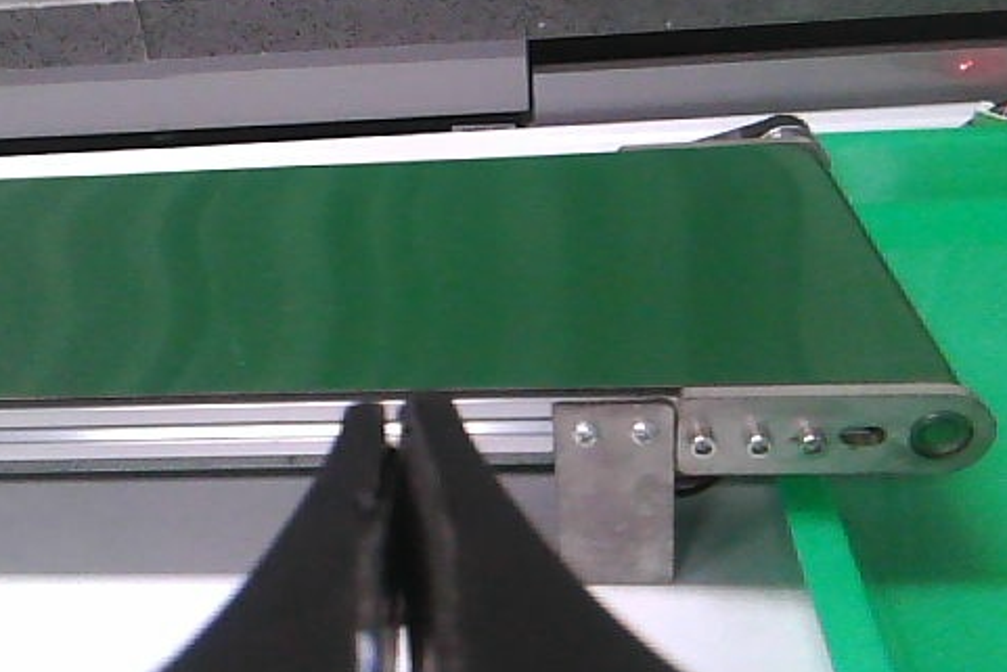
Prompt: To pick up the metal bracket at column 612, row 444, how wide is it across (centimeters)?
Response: 3.3

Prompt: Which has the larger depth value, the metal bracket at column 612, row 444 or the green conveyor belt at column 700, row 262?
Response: green conveyor belt

